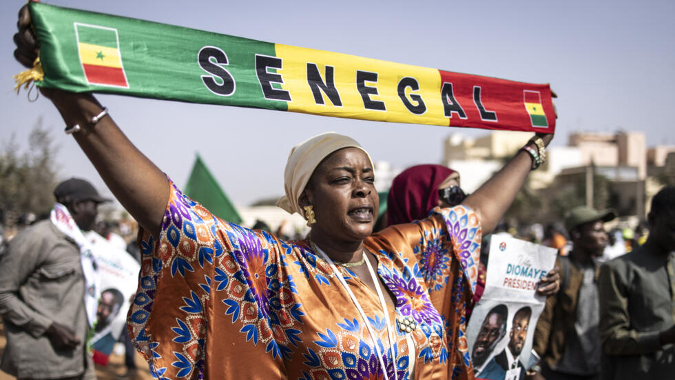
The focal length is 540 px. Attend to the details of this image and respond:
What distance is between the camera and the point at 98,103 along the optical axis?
5.51ft

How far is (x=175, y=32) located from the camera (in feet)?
6.31

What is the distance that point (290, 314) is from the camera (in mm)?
2027

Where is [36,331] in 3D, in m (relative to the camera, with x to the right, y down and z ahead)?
(-2.22, 1.04, 4.00)

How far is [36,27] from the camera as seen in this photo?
1607 millimetres

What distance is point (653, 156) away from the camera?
6500cm

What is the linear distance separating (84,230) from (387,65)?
3.48 metres

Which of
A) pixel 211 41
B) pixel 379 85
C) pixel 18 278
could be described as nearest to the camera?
pixel 211 41

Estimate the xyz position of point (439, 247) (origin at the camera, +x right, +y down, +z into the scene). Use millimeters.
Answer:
(506, 283, 2686)

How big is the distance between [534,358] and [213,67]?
248cm

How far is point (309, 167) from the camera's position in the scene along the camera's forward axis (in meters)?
2.22

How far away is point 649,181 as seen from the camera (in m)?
41.7

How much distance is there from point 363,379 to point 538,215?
46921mm

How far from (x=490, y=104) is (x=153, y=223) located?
1.92 m

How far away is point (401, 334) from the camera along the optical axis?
2.16 meters

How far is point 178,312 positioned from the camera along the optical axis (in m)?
1.89

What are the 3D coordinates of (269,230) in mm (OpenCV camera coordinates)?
(-870, 512, 6953)

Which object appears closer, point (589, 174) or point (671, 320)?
point (671, 320)

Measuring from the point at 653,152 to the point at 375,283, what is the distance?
73.7 meters

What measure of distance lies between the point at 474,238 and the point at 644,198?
41871 millimetres

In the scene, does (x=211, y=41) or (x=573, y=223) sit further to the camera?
(x=573, y=223)

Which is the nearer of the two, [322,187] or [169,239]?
[169,239]

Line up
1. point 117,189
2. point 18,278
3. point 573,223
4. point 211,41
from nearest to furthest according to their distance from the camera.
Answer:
point 117,189
point 211,41
point 18,278
point 573,223
